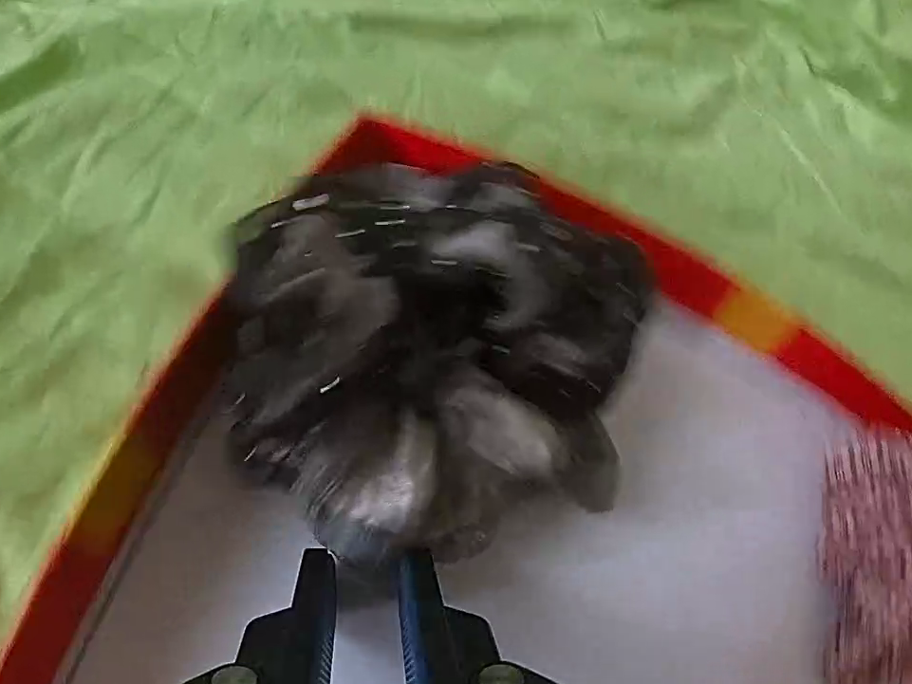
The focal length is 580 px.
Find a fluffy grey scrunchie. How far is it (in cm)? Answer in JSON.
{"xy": [431, 333], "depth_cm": 10.6}
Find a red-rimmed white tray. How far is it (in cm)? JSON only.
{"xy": [753, 323], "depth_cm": 15.3}
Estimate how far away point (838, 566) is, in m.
0.127
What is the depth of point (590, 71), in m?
0.222
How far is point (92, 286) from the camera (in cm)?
15.1
